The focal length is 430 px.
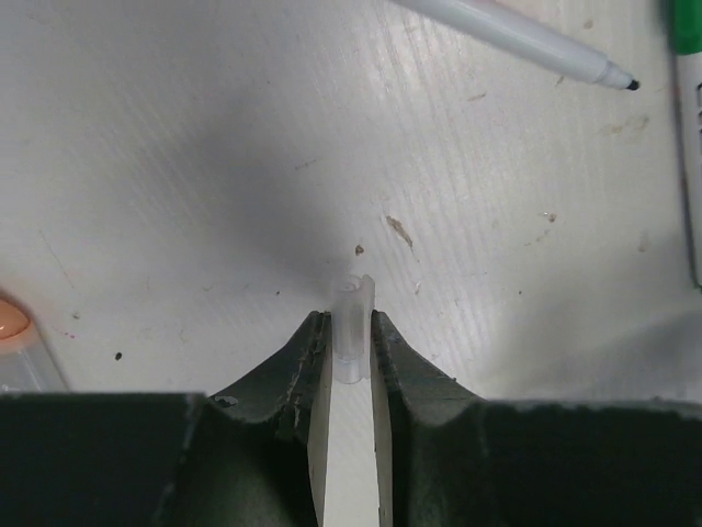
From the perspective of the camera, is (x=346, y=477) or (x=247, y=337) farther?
(x=346, y=477)

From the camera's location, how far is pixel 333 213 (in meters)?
0.15

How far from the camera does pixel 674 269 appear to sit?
174 mm

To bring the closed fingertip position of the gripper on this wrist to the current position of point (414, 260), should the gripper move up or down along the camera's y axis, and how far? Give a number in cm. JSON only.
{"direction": "up", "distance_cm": 2.1}

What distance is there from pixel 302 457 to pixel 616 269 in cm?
16.0

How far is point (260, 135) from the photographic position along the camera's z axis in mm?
137

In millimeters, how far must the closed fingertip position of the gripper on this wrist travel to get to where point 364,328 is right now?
14

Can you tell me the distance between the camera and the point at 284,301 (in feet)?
0.55

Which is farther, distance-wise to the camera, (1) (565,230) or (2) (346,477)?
(2) (346,477)

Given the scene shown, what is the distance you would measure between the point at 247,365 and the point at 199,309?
1.27 inches

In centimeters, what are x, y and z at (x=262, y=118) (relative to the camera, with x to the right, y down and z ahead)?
(-2.8, -4.7, 13.4)

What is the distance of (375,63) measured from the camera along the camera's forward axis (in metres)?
0.13

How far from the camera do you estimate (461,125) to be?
140 millimetres

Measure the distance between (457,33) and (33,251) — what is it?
0.16 meters

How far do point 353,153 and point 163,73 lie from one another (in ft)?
0.20

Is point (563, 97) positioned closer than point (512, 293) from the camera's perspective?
Yes

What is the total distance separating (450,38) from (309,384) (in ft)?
0.36

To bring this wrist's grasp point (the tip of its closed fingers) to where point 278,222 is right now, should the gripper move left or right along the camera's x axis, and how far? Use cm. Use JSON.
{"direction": "left", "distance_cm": 2.6}

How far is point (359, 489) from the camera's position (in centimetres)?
22.2

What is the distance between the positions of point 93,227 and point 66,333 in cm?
4.8

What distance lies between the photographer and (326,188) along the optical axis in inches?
5.77

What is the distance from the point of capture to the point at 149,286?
0.16 metres

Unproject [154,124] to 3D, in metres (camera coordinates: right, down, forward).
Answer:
(-0.061, -0.044, 0.133)

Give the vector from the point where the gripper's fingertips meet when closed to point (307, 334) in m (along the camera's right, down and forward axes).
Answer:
(-0.012, 0.000, -0.033)

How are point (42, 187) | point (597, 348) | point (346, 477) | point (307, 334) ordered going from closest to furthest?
1. point (307, 334)
2. point (42, 187)
3. point (597, 348)
4. point (346, 477)

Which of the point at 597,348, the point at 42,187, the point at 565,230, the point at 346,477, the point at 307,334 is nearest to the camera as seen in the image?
the point at 307,334

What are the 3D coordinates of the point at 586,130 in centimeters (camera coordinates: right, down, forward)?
(8.0, -4.7, 14.4)
